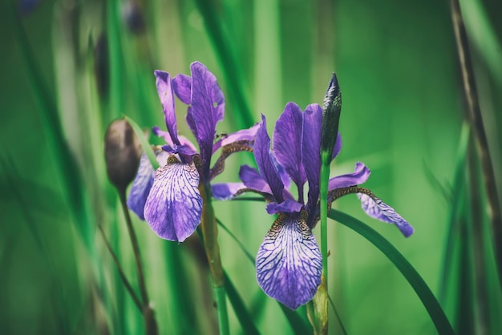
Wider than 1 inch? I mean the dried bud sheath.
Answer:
no
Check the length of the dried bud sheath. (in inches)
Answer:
around 1.1 inches
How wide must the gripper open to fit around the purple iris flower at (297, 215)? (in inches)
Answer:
around 2.7 inches
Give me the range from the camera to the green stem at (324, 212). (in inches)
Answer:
around 9.8 inches
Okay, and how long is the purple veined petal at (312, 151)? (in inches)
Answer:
around 1.5 inches
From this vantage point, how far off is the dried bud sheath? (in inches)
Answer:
around 12.4 inches
